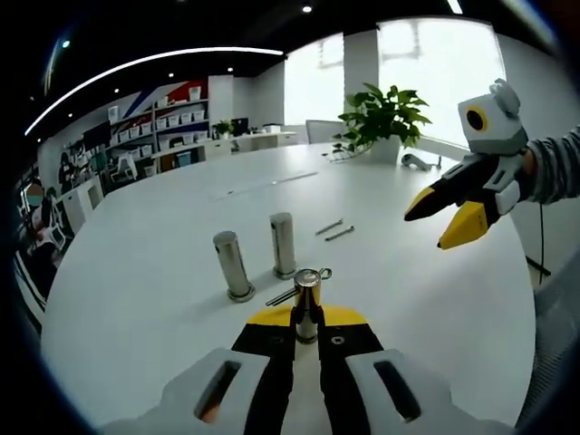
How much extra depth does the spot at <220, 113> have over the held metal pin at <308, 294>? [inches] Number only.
167.7

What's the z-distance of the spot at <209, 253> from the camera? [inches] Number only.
8.7

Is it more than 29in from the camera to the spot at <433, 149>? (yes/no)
Yes

